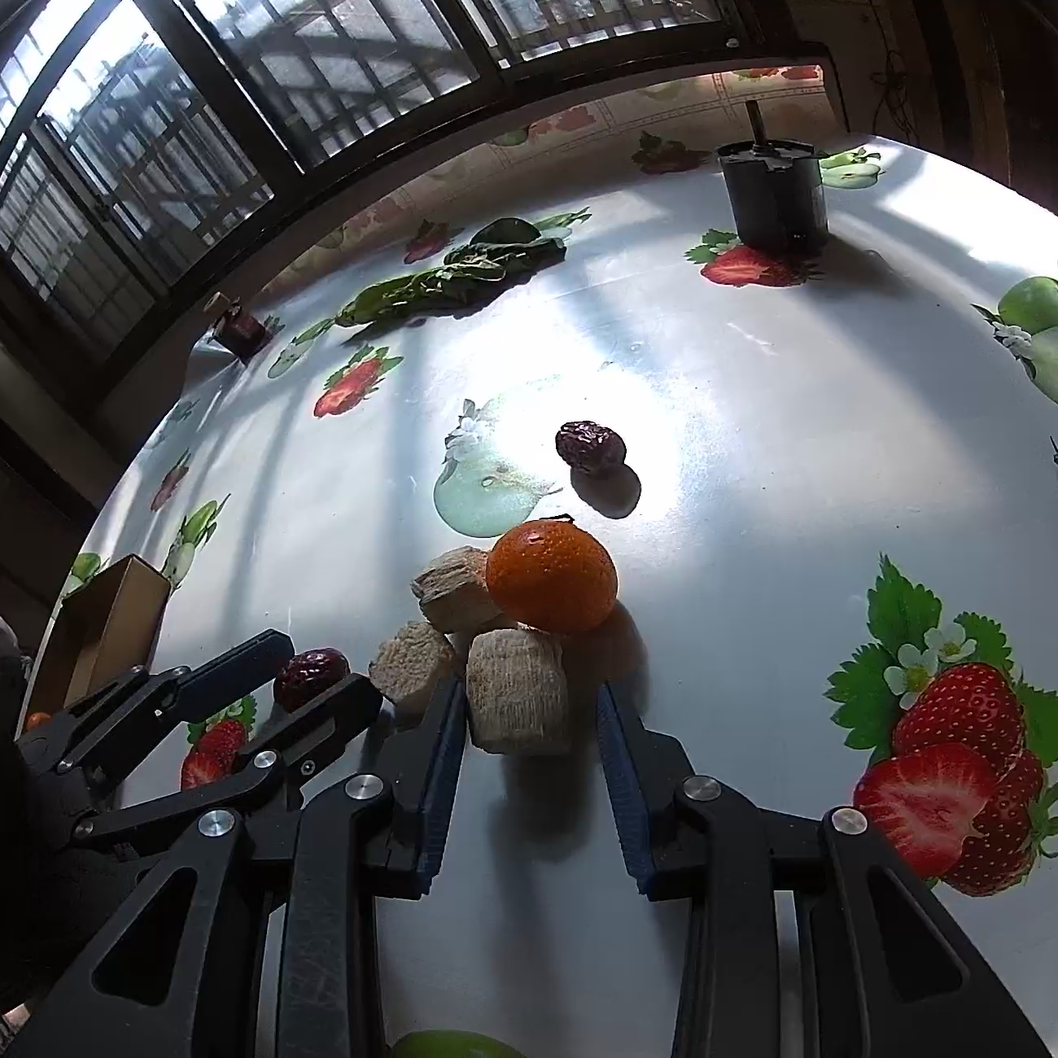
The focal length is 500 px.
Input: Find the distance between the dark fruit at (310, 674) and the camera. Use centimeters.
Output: Approximately 15.6cm
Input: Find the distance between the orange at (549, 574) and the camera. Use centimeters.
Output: Approximately 12.0cm
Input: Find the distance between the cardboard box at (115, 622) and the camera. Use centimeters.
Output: Approximately 23.1cm
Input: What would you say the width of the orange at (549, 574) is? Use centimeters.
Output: Approximately 3.4cm
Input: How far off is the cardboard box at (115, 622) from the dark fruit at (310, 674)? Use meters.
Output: Approximately 0.196m
